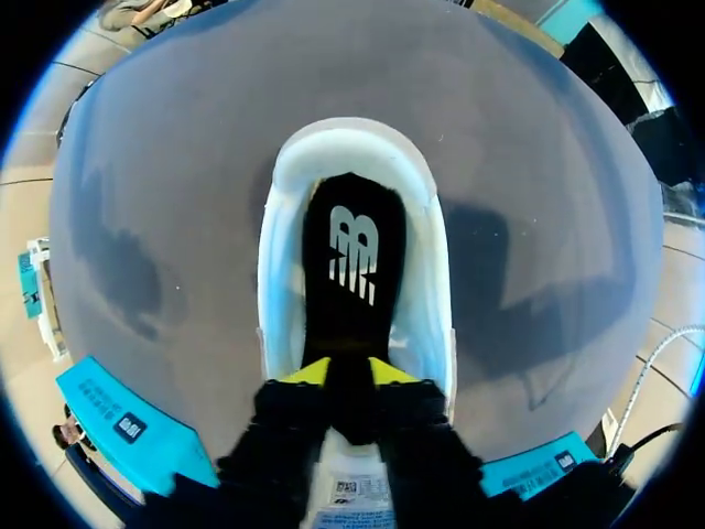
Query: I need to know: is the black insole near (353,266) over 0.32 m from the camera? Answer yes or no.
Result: No.
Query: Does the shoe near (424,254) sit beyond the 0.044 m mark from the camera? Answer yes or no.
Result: Yes.
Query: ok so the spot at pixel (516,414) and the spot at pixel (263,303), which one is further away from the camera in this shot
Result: The spot at pixel (516,414).
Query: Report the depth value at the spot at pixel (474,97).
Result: 0.147 m.
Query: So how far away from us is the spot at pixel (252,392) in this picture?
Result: 0.210 m.
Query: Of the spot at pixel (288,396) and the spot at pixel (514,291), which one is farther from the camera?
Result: The spot at pixel (514,291).
